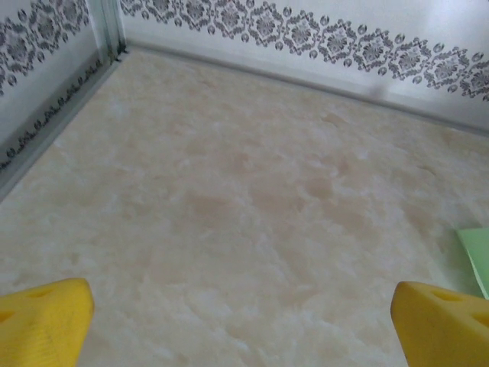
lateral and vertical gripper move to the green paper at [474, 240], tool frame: Right 10.8 inches, down 5.5 inches.
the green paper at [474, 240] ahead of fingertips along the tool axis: 8.6 inches.
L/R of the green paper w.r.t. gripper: Right.
